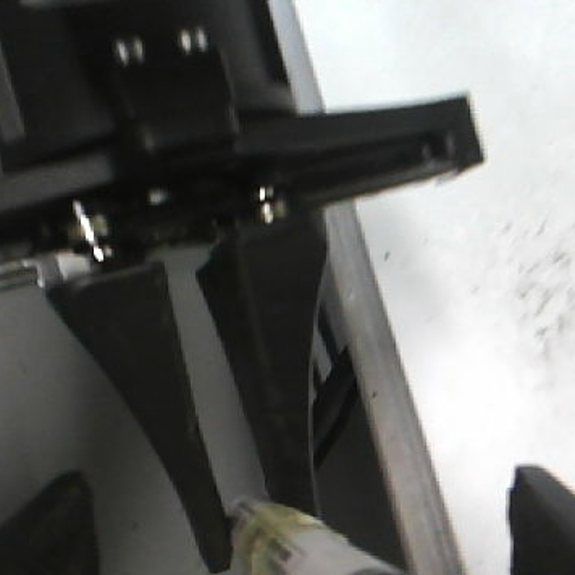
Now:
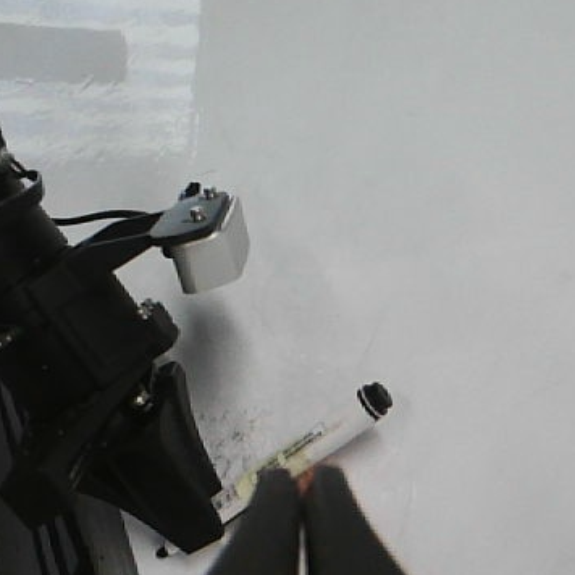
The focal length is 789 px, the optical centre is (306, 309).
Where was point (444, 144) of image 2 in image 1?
out of view
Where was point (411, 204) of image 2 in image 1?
out of view
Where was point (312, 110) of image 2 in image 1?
out of view
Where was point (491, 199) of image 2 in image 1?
out of view
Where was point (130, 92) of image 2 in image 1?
out of view
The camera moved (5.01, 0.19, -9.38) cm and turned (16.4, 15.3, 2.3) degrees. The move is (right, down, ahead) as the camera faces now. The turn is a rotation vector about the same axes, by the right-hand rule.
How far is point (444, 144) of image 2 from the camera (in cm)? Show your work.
Same point in image 1: out of view, so can't triangulate
Depth ≈ 42.7 cm
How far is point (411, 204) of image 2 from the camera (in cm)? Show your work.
Same point in image 1: out of view, so can't triangulate
Depth ≈ 41.7 cm
